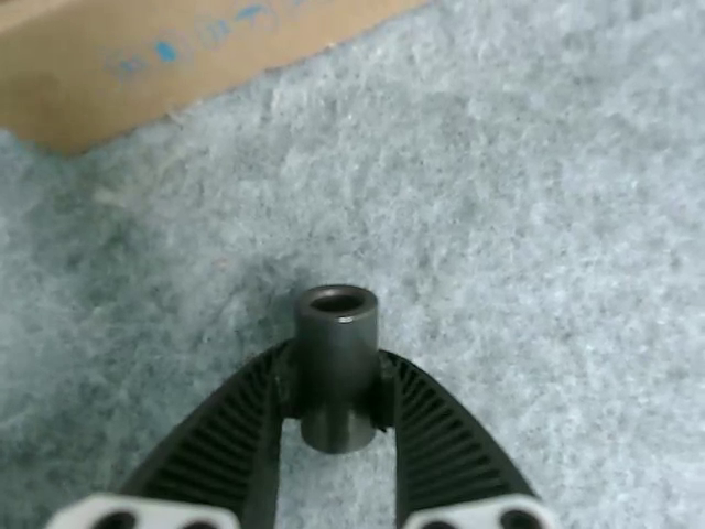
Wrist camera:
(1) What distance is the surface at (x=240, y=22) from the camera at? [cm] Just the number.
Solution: 12.6
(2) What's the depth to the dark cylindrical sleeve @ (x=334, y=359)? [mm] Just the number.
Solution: 109
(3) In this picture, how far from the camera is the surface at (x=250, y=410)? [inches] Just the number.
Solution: 4.0
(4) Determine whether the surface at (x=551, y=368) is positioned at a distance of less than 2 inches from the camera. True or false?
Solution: False
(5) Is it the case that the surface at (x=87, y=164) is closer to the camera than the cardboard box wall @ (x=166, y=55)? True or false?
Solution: False
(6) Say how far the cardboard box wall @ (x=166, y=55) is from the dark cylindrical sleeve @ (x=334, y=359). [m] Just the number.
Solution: 0.087
